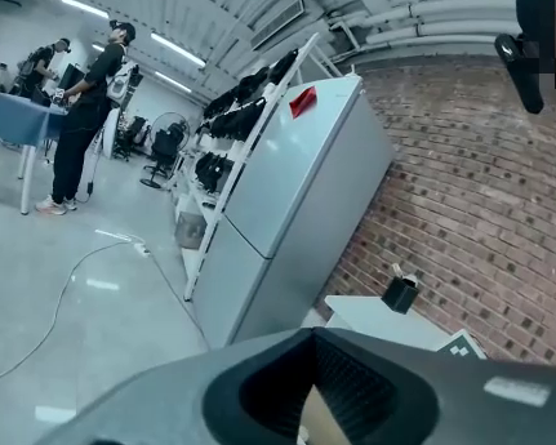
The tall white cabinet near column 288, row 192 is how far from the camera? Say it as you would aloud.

Seventy-seven centimetres

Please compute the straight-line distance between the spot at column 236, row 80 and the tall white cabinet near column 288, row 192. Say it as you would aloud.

Four hundred seventy-eight centimetres

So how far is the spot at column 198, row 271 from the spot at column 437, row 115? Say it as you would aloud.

One hundred eighty-six centimetres

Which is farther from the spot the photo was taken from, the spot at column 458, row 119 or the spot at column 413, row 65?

The spot at column 413, row 65

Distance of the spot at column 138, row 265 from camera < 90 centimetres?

Nope

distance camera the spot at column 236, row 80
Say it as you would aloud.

Four hundred eleven centimetres

